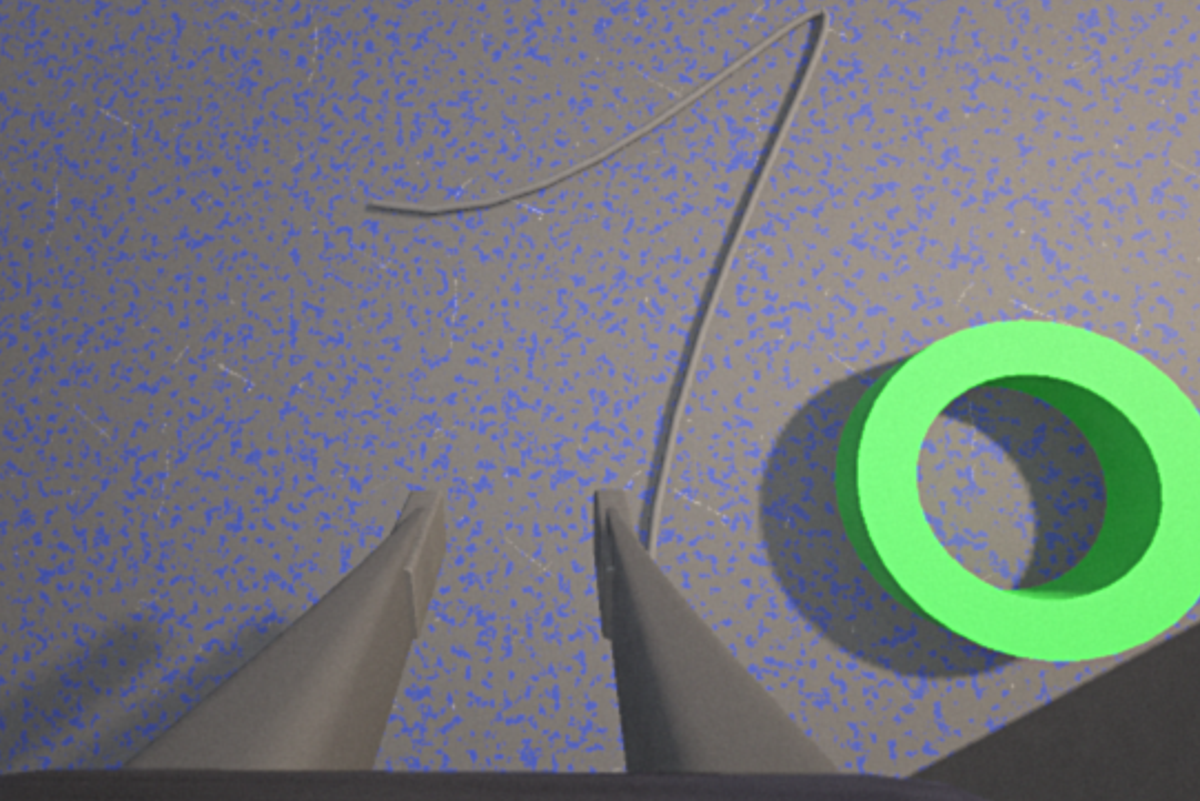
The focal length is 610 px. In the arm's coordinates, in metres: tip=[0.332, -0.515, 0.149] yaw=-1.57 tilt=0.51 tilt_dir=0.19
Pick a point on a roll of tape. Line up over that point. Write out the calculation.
Roll of tape: pixel (1134, 455)
Going straight down, the gripper lands at: (558, 514)
Error right in the image ≈ 0.201 m
Error up in the image ≈ 0.020 m
Image right, in the arm's axes = (cos(yaw), sin(yaw)) = (cos(-1.57), sin(-1.57)) = (0.001, -1.000)
Image up, in the arm's axes = (-sin(yaw), cos(yaw)) = (1.000, 0.001)
Move = error right · image right + error up · image up = 0.201 · (0.001, -1.000) + 0.020 · (1.000, 0.001) = (0.020, -0.201) m
New position = tip + move = (0.332, -0.515) + (0.020, -0.201) = (0.352, -0.716) m
Length of the move = √(0.020² + (-0.201)²) = 0.202 m
Already lined up (within 0.02 m)? 0.202 ≥ 0.02, so no
